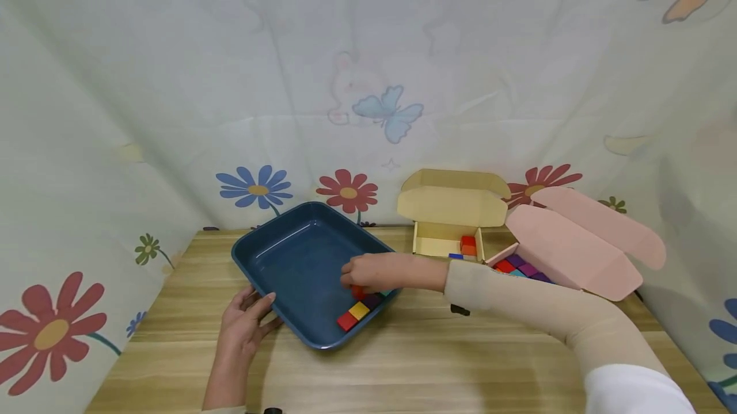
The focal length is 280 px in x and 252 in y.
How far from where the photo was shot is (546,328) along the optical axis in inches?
13.53

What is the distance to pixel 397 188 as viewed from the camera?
0.648 metres

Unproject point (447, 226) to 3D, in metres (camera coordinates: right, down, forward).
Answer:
(0.173, 0.046, 0.672)

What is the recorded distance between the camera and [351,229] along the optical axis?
66.4cm

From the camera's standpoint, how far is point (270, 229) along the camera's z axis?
0.672 metres

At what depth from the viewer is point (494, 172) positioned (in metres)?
0.588

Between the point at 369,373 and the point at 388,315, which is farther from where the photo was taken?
the point at 388,315

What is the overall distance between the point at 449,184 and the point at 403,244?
0.657 feet

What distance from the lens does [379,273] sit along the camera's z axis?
17.00 inches

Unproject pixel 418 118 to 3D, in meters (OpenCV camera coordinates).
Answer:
(0.078, -0.181, 0.512)

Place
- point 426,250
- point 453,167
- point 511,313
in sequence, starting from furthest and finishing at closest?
point 426,250 → point 453,167 → point 511,313

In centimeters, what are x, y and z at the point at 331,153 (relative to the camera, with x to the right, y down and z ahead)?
(-9.2, -12.8, 59.5)

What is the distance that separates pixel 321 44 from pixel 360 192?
34.7cm

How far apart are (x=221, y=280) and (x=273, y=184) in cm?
26.6

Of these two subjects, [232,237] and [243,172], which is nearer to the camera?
[243,172]

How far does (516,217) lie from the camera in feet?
2.002

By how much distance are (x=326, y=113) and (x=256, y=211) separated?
0.348 meters

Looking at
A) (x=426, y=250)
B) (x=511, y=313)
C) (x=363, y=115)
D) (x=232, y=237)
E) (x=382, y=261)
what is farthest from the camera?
(x=232, y=237)

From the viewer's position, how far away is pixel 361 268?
0.450 metres

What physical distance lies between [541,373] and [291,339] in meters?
0.439

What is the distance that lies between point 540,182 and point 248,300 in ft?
2.186

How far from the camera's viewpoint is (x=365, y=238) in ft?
2.097

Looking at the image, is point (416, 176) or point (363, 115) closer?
point (363, 115)
